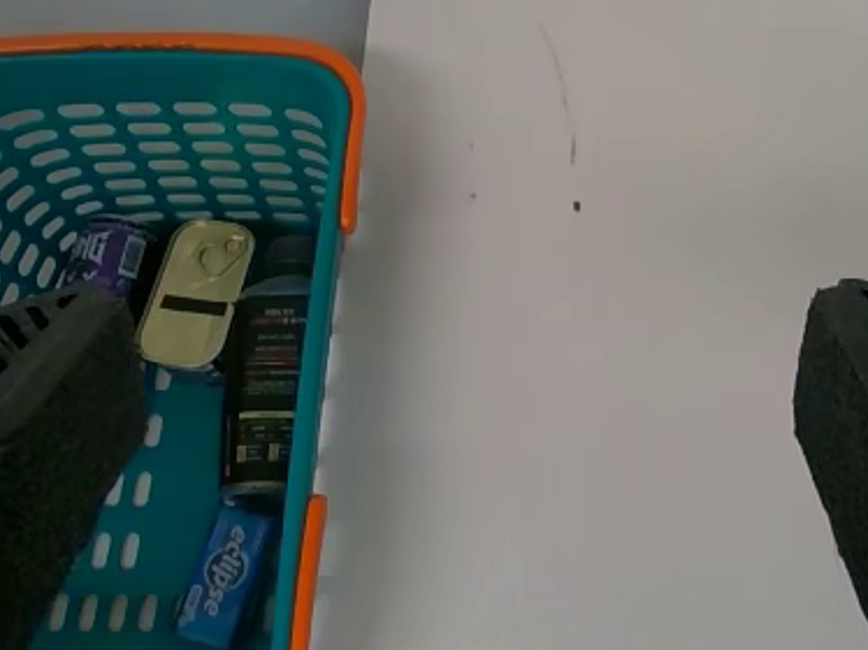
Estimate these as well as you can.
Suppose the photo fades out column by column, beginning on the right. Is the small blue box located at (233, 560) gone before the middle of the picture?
No.

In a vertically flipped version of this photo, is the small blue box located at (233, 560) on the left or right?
Left.

